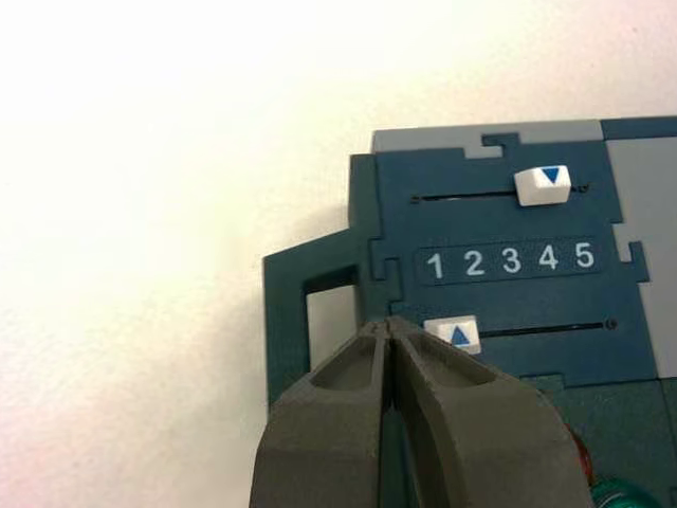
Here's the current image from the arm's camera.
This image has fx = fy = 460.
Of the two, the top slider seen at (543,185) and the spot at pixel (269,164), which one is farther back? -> The spot at pixel (269,164) sits farther back.
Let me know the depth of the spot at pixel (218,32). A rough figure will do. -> Maybe 30 cm.
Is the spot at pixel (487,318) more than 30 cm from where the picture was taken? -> no
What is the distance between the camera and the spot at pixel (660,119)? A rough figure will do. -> About 19 cm from the camera.
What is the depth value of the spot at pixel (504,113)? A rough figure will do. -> About 29 cm from the camera.
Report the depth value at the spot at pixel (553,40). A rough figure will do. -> Its depth is about 30 cm.
